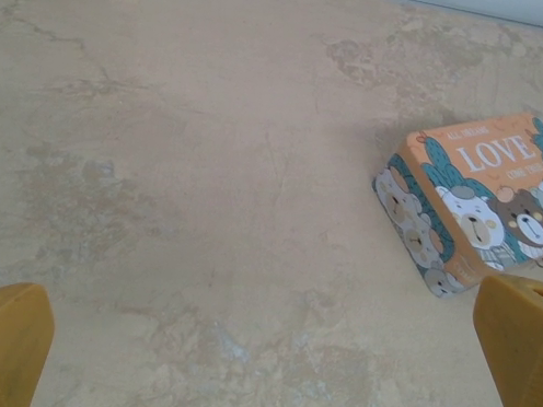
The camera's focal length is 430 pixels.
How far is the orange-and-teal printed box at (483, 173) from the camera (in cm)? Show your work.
Actual size ≈ 13.2 cm
Endpoints: (463, 124), (520, 263)
Apparent size = √((520 − 463)² + (263 − 124)²) = 150 px
Distance = focal length × actual size / apparent size = 430 × 13.2 / 150 = 37.8 cm
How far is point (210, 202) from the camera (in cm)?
37.0
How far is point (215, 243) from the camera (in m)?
0.35
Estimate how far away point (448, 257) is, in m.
0.34
